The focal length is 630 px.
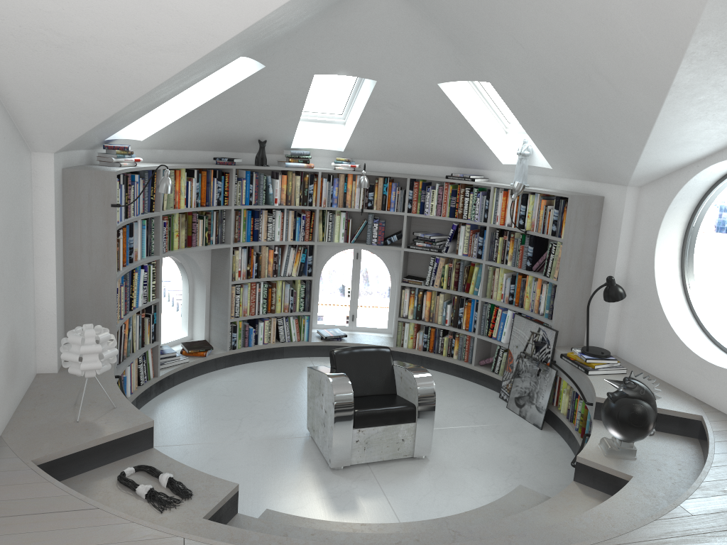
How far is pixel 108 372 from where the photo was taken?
433 cm

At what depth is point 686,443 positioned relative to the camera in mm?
4281

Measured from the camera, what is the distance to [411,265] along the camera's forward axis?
7.03 metres

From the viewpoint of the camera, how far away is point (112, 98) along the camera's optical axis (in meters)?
3.30

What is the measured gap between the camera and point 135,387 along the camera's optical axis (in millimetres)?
5317

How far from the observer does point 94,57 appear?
2.91m

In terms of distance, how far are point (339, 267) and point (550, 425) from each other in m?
26.9

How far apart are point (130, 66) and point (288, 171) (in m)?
3.48

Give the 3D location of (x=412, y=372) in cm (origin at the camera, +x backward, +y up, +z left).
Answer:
(-486, -92, -38)

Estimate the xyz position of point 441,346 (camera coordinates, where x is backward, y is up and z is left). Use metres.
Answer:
(-6.75, -1.00, -0.84)

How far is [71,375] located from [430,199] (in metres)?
3.80

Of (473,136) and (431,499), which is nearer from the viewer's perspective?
(431,499)

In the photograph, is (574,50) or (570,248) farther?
(570,248)

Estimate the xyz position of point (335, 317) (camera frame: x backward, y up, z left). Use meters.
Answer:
(-32.55, -3.31, 1.45)

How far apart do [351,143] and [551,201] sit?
215 cm

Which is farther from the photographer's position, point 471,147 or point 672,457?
point 471,147

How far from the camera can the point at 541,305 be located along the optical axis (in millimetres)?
5838

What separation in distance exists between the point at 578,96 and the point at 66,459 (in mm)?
3845

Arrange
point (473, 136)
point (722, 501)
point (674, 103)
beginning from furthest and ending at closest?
point (473, 136)
point (674, 103)
point (722, 501)

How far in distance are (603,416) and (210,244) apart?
12.7ft

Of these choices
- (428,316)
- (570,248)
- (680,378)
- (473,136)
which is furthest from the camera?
(428,316)

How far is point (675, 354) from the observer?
4854 mm

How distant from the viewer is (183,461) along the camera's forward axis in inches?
180
